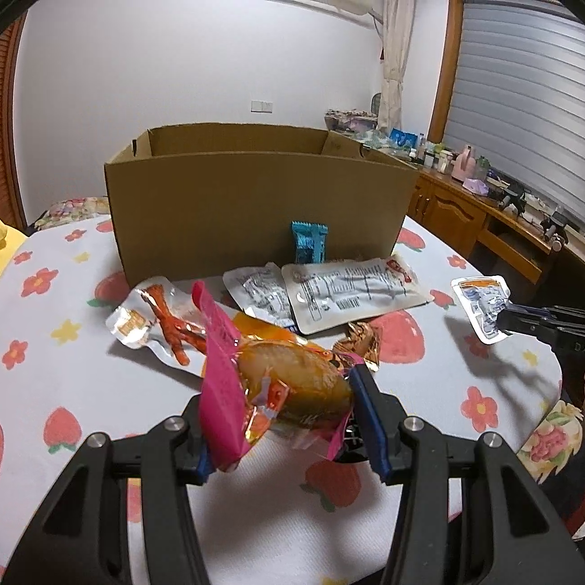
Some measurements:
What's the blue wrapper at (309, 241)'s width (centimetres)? 3.0 cm.
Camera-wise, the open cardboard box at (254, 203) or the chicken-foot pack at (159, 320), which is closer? The chicken-foot pack.
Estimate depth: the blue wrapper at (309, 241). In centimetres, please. 25.2 cm.
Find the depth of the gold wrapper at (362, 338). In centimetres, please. 21.3 cm.
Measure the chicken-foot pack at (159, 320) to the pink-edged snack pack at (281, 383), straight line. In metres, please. 0.140 m.
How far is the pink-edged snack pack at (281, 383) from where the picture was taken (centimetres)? 9.1 cm.
